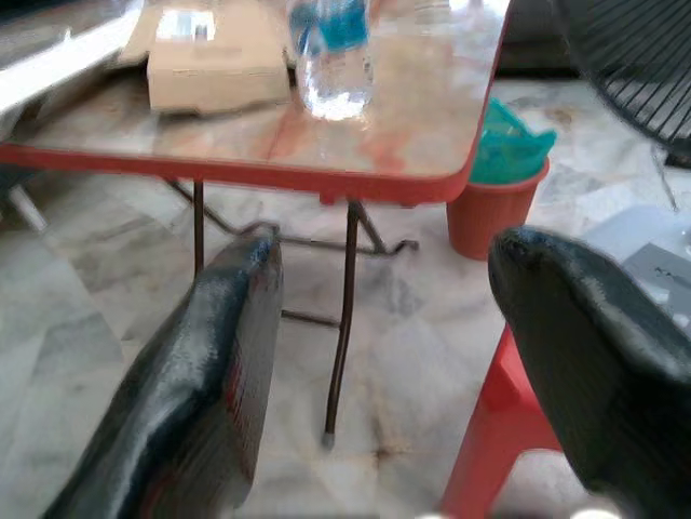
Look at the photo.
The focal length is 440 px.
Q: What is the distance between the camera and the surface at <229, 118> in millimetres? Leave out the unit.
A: 346
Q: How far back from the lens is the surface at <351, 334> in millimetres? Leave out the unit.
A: 1116
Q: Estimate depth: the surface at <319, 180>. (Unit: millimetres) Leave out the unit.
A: 282
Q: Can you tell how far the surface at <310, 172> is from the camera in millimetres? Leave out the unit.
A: 282
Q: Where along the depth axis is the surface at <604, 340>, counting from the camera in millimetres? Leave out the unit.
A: 61
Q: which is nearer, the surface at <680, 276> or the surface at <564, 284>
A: surface at <564, 284>
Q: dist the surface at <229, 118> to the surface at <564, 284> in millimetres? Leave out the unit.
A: 322
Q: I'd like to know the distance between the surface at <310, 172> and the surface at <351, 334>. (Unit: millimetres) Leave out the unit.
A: 873
